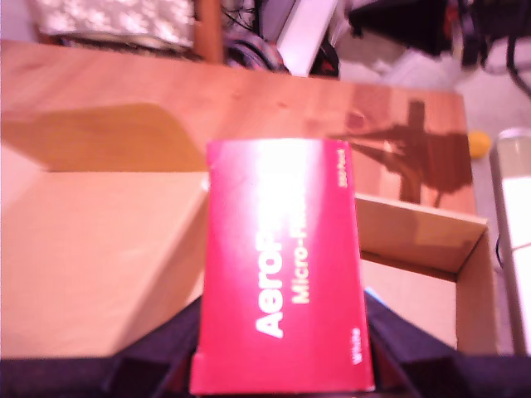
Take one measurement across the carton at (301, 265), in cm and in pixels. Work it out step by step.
Physical size ≈ 3.4 cm
Edge pixels: (206, 267), (358, 264)
Size in the image = sqrt((358 - 206)^2 + (267 - 264)^2) = 152 px
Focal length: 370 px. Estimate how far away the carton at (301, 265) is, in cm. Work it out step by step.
Distance = focal length * physical size / size in the image = 370 * 3.4 / 152 = 8.3 cm
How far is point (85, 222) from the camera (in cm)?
30.3
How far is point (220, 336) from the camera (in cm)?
7.8
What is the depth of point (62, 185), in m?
0.350
